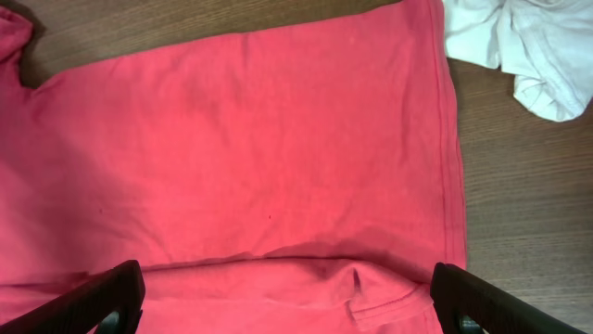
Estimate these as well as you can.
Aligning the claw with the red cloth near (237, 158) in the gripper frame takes 5.3 cm left and 3.8 cm down.
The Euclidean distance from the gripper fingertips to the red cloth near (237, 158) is 19.5 cm.
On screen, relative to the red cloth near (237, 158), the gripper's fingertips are lower.
